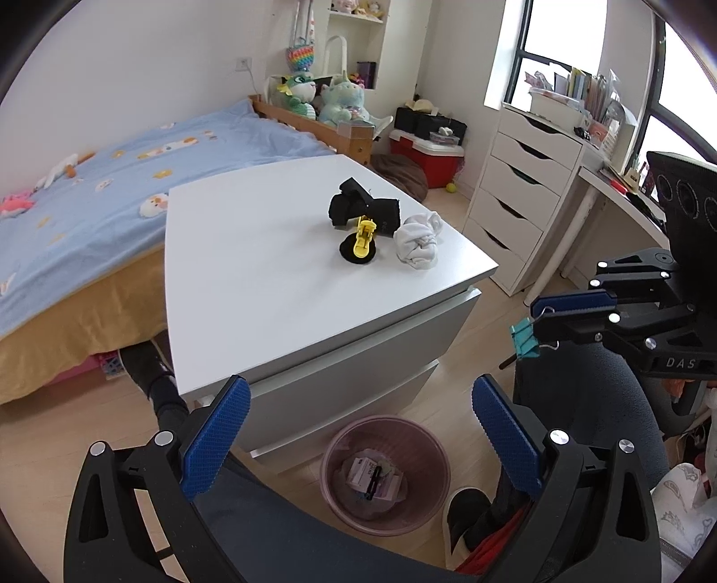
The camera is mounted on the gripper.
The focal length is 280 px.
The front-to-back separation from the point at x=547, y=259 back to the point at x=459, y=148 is 56.2 centimetres.
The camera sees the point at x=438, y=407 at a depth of 66.0 centimetres.
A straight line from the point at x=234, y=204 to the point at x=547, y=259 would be 111.3 centimetres long.
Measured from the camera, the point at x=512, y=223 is 90.3 centimetres away.
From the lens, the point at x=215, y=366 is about 17.3 centimetres away.
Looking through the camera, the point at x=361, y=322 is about 21.8 centimetres away.
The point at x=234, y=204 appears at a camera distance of 33.3 centimetres.
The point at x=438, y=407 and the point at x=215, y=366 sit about 63.1 centimetres from each other.
